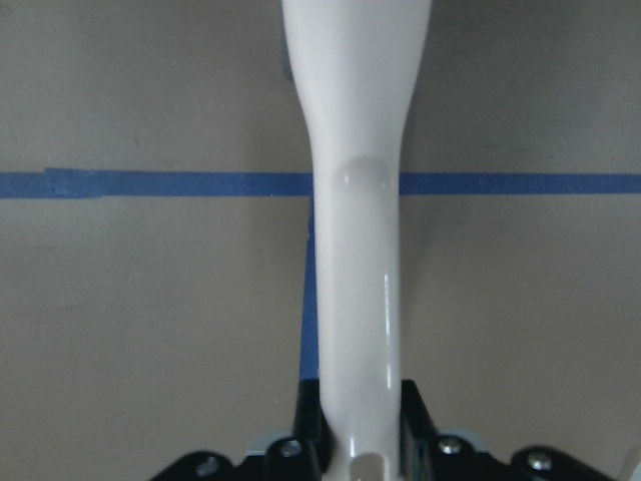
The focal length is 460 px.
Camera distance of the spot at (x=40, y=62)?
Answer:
I'd say 15.2 centimetres.
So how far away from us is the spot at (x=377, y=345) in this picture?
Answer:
About 12.8 centimetres from the camera.
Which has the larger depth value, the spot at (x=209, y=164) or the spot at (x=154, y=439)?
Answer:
The spot at (x=154, y=439) sits farther back.
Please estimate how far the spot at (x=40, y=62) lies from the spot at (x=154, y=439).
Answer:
Best guess: 17.3 centimetres.
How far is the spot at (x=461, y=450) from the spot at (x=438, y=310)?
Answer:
Best guess: 12.3 centimetres.
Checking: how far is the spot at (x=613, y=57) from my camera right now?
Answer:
About 19.4 centimetres from the camera.
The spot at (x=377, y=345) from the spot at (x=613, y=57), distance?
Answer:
They're about 16.4 centimetres apart.
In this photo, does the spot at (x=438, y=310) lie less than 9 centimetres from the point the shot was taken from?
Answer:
No
